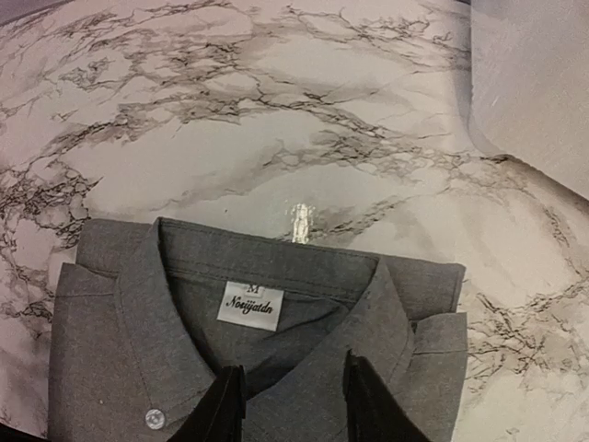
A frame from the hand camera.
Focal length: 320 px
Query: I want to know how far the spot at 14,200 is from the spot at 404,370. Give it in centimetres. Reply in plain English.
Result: Roughly 34.0 cm in a straight line.
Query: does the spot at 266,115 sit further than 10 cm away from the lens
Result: Yep.
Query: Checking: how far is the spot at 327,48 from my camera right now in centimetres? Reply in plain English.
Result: Close to 25.2 cm.
